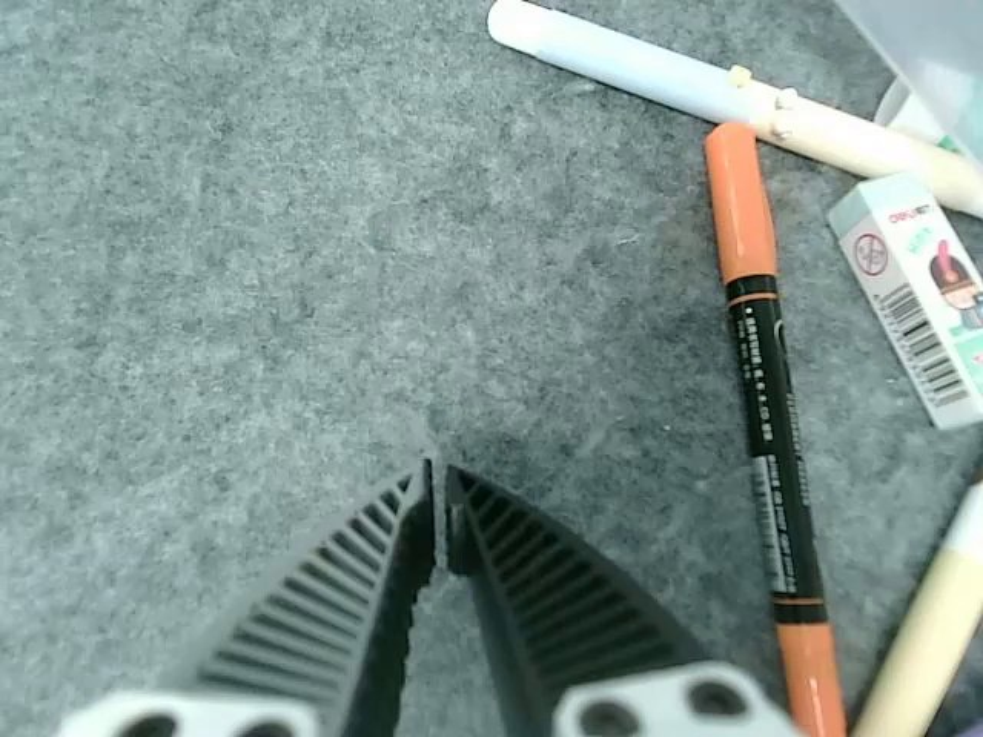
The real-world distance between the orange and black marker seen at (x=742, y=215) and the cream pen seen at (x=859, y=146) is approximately 3.7 centimetres.
